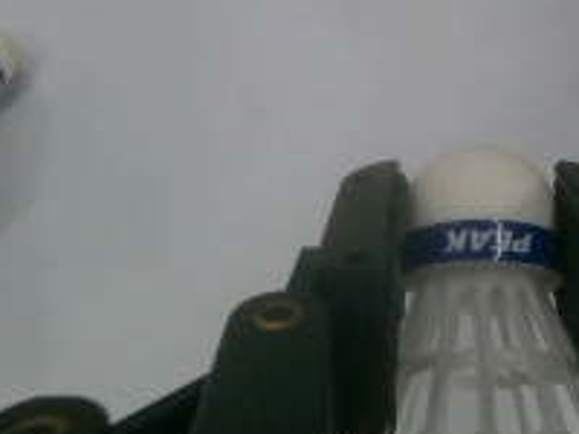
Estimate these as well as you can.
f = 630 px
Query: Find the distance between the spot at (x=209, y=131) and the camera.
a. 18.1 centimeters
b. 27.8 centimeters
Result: b.
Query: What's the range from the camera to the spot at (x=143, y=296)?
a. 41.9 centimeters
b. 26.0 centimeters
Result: b.
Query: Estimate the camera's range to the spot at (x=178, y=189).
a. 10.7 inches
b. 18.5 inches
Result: a.
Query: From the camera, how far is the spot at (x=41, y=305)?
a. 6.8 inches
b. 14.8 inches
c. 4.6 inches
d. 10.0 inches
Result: d.
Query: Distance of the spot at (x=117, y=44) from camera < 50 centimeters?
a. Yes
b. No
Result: a.
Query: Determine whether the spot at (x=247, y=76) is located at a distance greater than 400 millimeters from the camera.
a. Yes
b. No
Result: b.
